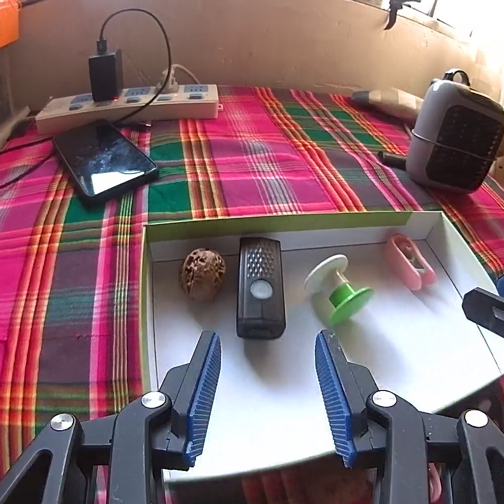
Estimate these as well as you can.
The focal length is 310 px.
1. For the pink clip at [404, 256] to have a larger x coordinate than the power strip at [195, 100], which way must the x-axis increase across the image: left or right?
Right.
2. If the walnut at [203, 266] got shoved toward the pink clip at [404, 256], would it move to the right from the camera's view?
Yes.
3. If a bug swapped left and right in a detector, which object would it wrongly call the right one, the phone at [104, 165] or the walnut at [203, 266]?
The phone.
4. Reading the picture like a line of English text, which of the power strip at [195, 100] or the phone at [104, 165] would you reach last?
The power strip.
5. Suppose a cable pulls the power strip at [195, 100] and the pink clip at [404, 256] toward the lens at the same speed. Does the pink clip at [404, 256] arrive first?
Yes.
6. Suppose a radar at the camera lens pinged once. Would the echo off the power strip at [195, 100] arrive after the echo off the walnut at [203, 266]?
Yes.
